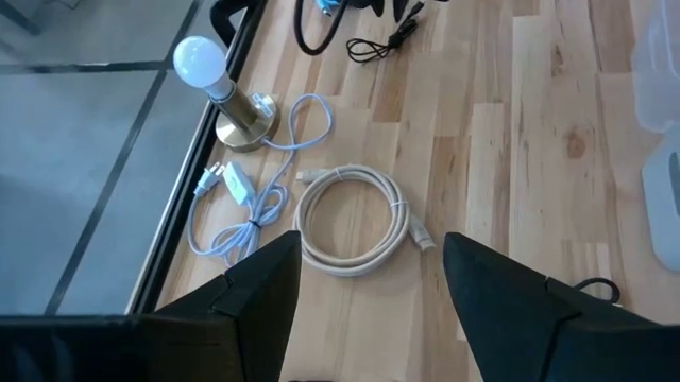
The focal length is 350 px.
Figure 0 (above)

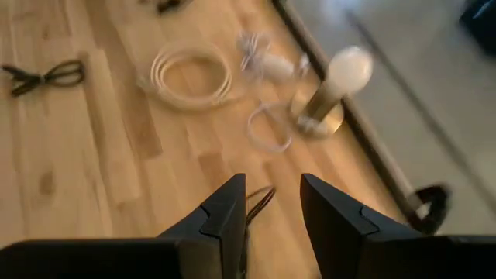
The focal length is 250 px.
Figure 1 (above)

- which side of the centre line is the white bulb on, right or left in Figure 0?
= left
